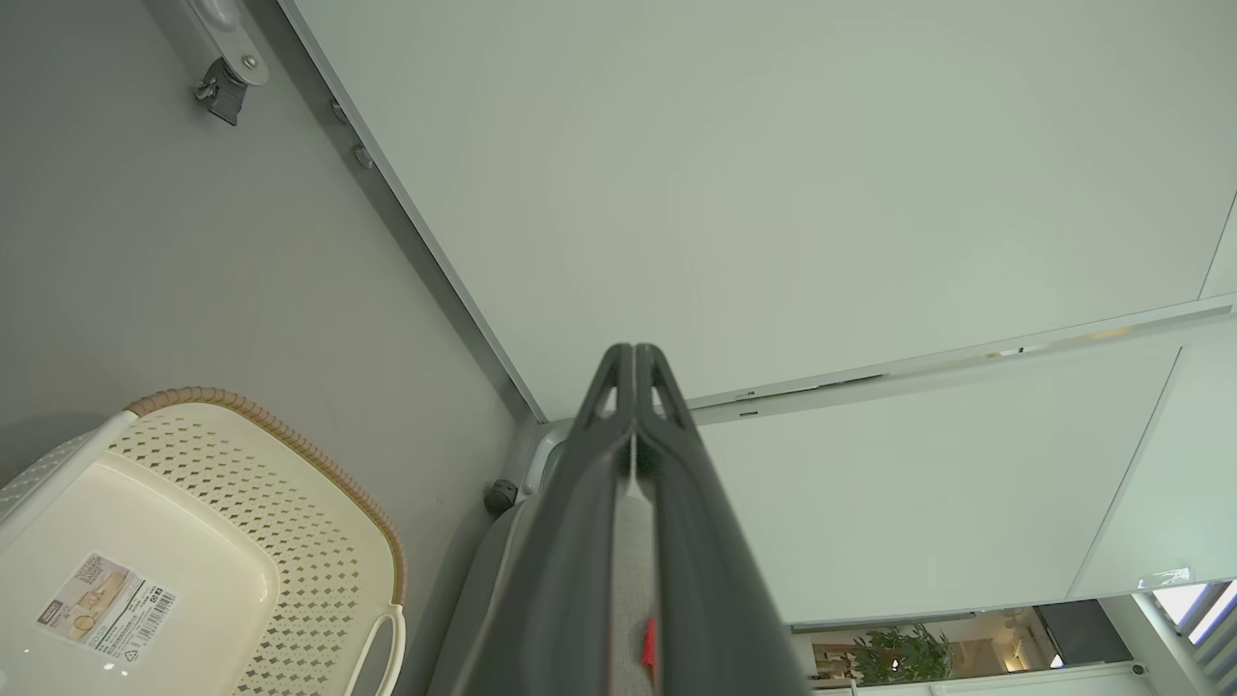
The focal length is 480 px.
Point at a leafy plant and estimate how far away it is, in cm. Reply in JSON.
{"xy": [889, 656], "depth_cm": 417.1}
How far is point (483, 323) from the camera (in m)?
0.839
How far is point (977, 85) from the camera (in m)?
0.556
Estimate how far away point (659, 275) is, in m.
0.756
